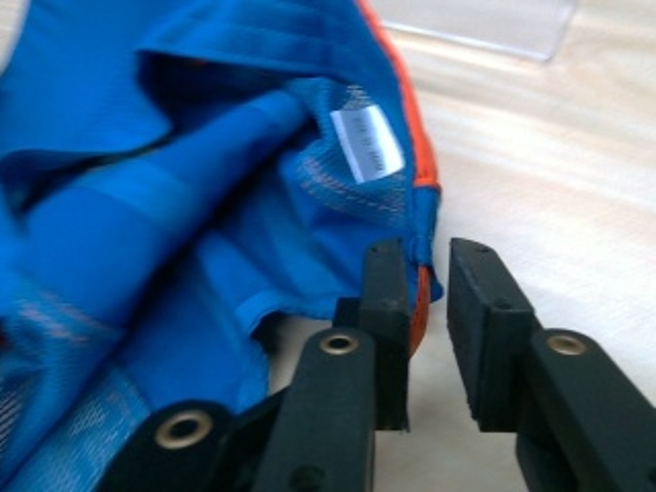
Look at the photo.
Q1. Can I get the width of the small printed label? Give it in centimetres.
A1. 1.7 cm.

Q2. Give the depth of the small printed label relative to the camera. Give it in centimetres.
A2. 14.4 cm.

